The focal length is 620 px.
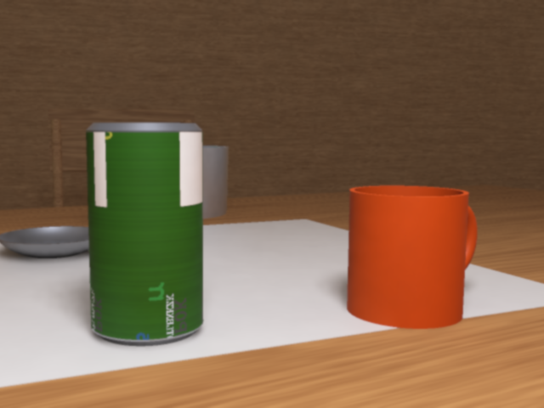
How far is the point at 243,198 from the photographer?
42.44 inches

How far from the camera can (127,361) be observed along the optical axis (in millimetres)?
313

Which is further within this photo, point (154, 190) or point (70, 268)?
point (70, 268)

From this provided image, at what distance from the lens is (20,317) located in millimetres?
382

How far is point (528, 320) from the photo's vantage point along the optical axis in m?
0.40

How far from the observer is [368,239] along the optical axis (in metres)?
0.38

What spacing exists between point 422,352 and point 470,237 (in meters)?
0.14

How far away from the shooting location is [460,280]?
386 millimetres

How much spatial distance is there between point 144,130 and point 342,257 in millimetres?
310

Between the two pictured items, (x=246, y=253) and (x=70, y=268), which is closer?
(x=70, y=268)

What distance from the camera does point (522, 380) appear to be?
302 millimetres

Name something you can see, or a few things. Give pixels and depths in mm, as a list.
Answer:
- can [145, 231]: 324 mm
- bowl [47, 238]: 614 mm
- mug [409, 255]: 370 mm

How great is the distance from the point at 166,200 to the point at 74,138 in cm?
151.1

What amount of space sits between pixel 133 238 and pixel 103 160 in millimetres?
45

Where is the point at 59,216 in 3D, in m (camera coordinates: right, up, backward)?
(-0.293, -0.017, -0.835)

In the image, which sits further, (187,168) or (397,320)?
(397,320)

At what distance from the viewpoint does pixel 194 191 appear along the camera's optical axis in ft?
1.12

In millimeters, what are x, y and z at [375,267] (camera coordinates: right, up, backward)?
(63, -39, -380)
